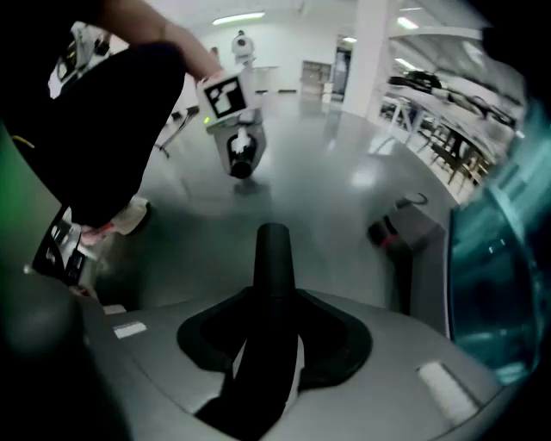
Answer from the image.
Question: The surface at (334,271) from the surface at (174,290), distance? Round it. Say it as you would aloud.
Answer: twenty-four centimetres

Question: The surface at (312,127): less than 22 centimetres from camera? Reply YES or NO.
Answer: NO

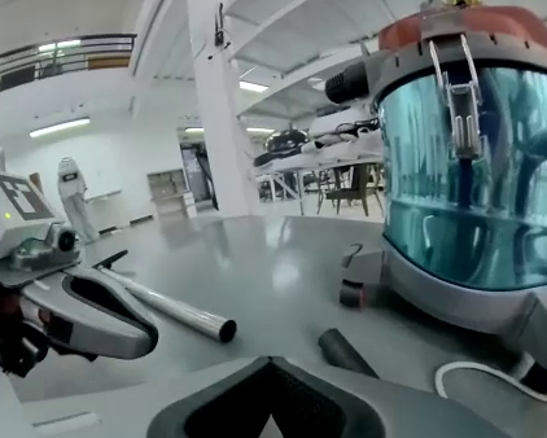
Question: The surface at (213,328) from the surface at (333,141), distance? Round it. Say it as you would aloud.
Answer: eighty-eight centimetres

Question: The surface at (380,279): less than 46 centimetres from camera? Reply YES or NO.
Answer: YES

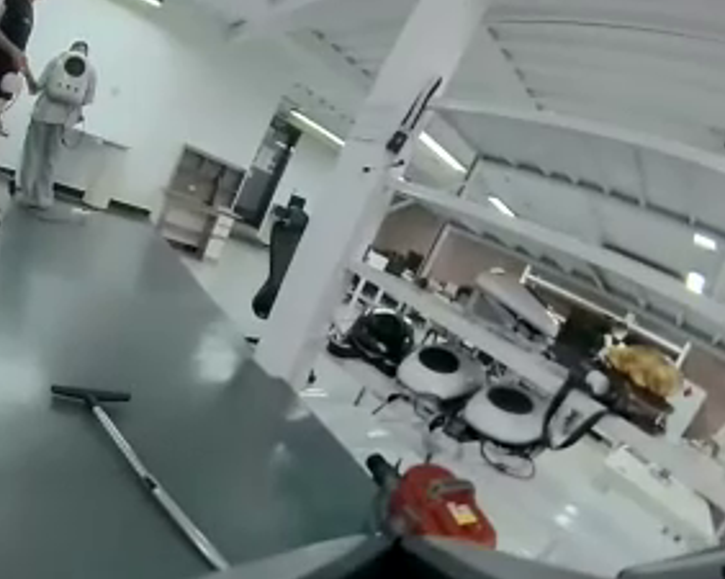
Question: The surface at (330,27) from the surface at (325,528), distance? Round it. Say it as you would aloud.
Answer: four hundred three centimetres

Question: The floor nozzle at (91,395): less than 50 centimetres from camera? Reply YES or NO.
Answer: NO

